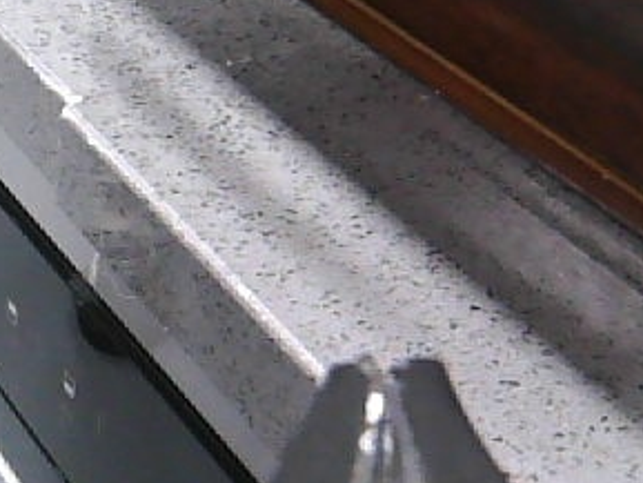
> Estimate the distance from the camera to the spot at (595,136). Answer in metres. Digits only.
0.341
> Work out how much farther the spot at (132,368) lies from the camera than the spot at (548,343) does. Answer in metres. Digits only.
0.066
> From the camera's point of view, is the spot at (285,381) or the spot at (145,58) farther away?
spot at (145,58)
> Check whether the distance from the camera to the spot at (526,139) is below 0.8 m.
Yes
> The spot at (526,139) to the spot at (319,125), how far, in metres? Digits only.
0.070
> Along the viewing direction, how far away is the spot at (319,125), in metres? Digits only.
0.363
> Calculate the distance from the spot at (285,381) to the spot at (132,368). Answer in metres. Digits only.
0.093
